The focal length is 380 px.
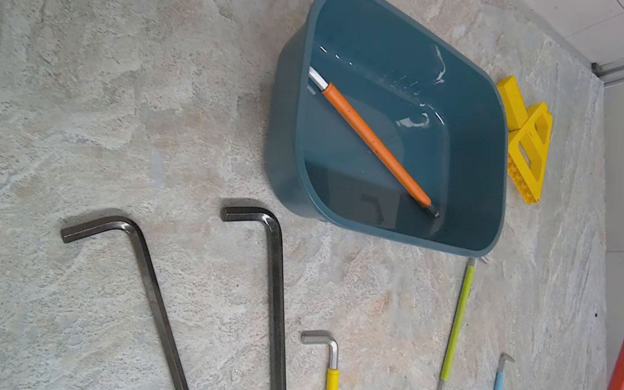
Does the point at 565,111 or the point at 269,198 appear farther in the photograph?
the point at 565,111

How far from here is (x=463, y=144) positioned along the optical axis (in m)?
0.41

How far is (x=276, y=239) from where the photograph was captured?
0.28 meters

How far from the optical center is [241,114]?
28.0cm

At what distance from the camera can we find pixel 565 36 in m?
0.65

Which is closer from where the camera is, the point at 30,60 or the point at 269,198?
the point at 30,60

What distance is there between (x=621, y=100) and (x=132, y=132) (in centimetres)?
83.7

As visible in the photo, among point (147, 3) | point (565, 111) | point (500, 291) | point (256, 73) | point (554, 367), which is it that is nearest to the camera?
point (147, 3)

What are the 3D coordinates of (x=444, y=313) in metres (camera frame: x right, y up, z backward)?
(0.140, -0.118, -0.403)

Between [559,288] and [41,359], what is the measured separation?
623 millimetres

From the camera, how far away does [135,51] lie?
24.0cm

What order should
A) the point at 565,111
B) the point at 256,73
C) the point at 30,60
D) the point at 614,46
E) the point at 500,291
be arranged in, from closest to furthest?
1. the point at 30,60
2. the point at 256,73
3. the point at 500,291
4. the point at 565,111
5. the point at 614,46

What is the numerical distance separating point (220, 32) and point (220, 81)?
34 mm

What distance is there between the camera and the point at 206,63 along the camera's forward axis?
10.51 inches

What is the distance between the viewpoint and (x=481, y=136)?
1.291ft

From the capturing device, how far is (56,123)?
0.21m

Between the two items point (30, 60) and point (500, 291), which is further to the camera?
point (500, 291)

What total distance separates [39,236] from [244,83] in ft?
0.53

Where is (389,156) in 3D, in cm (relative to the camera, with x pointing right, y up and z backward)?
(7.0, 3.2, -34.8)

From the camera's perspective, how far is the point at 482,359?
437 mm

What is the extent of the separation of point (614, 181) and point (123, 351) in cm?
82.1

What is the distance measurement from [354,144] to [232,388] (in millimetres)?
208

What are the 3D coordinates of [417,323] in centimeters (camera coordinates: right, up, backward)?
(10.4, -12.0, -37.7)
